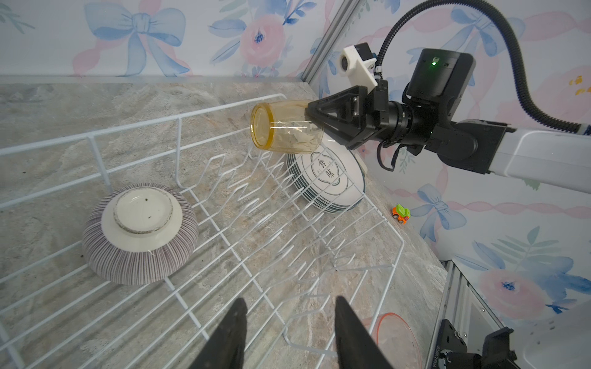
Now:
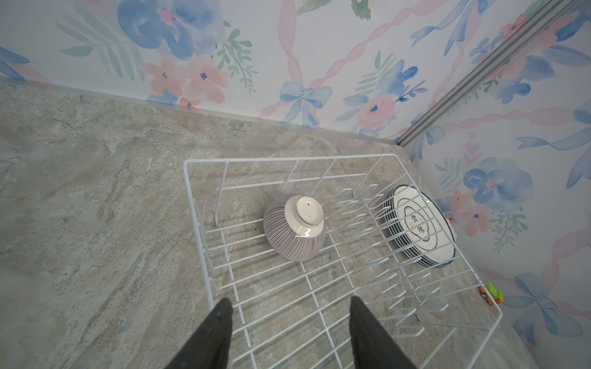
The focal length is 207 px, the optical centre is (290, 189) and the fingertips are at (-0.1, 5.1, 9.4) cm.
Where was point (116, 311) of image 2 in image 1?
out of view
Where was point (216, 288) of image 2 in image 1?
out of view
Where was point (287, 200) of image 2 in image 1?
[107, 203]
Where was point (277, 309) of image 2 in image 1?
[138, 355]
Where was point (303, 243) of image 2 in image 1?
[146, 259]
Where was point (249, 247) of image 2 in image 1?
[72, 289]
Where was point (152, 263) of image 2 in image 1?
out of view
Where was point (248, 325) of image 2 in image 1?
out of view
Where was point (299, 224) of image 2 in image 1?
[128, 238]
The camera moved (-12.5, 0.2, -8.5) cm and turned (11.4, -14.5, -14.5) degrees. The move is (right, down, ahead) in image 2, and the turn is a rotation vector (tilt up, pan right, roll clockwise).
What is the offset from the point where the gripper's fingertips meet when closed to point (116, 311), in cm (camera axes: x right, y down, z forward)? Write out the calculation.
Match in image 1: out of view, so can't triangulate
Depth ≈ 23.3 cm
Right of the camera ≈ -19.6 cm
Down from the camera ≈ 12.8 cm
From the fingertips = (right, down, depth) − fingertips = (-19.6, 12.8, 23.3) − (-0.1, 5.1, 9.4) = (-19.5, 7.7, 13.9) cm
Would the fingertips close on that exact spot? no
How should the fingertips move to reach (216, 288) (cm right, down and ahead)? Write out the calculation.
Match in image 1: out of view, so can't triangulate
Depth ≈ 26.7 cm
Right of the camera ≈ -9.6 cm
Down from the camera ≈ 11.9 cm
From the fingertips = (right, down, depth) − fingertips = (-9.6, 11.9, 26.7) − (-0.1, 5.1, 9.4) = (-9.5, 6.8, 17.3) cm
Would the fingertips close on that exact spot? no
